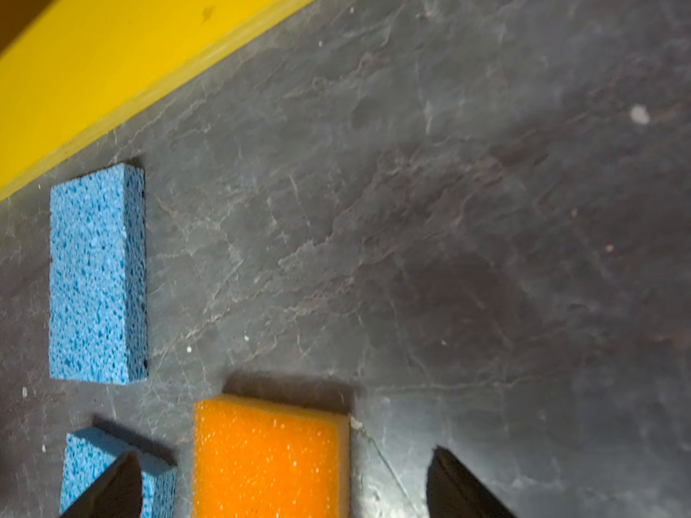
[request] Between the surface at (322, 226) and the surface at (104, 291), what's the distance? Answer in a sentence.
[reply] The 3D distance between the surface at (322, 226) and the surface at (104, 291) comes to 135 millimeters.
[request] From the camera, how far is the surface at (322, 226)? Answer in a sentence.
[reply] The range from the camera to the surface at (322, 226) is 166 millimeters.
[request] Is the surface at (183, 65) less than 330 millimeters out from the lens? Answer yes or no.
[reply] yes
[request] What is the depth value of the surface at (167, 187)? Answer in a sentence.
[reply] Seen from the camera, the surface at (167, 187) lies at a depth of 199 millimeters.
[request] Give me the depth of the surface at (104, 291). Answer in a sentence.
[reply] In this image, the depth of the surface at (104, 291) is roughly 191 millimeters.
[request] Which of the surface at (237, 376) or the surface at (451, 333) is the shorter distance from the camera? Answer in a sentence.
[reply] Measured from the camera, the closer of the surface at (237, 376) and the surface at (451, 333) is the surface at (451, 333).
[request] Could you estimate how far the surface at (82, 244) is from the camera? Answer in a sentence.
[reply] The estimated depth of the surface at (82, 244) from the camera is 201 millimeters.
